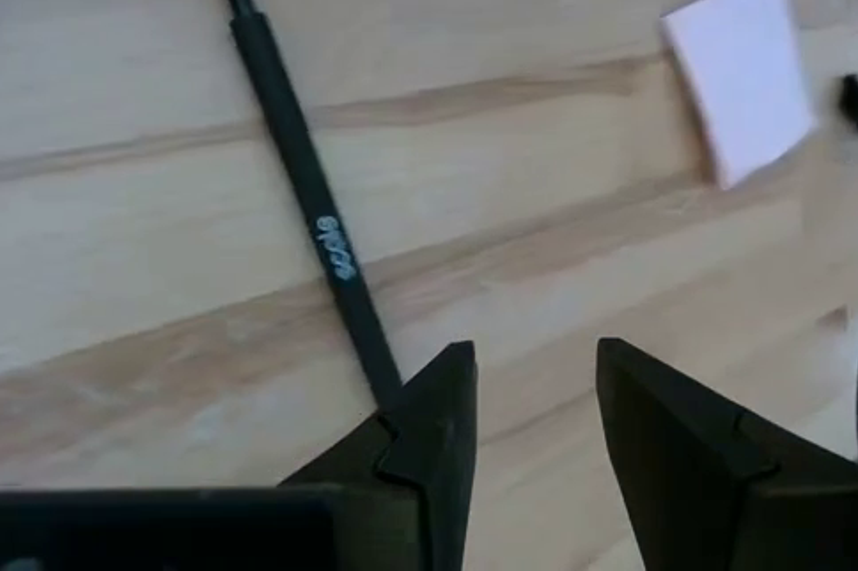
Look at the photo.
[request] State the gripper-frame displacement from the fingertips to the pen seen at [314, 195].
[reply] left: 5.7 centimeters / up: 1.7 centimeters / forward: 6.1 centimeters
